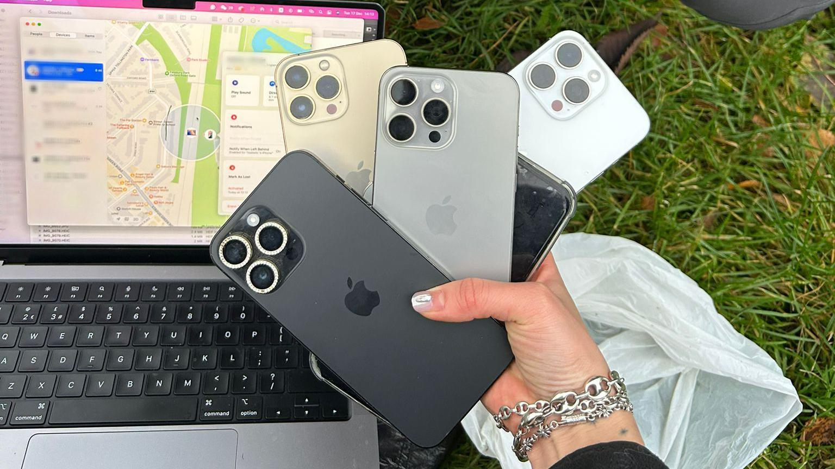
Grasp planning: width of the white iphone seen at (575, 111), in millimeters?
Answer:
Roughly 71 millimeters
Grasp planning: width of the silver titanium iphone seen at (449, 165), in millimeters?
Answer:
Roughly 77 millimeters
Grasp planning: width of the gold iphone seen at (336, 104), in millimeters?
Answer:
Roughly 71 millimeters
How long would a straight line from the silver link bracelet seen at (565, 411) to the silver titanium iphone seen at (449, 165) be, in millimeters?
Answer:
Roughly 144 millimeters
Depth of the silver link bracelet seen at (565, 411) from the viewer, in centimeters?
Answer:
Roughly 39.7 centimeters
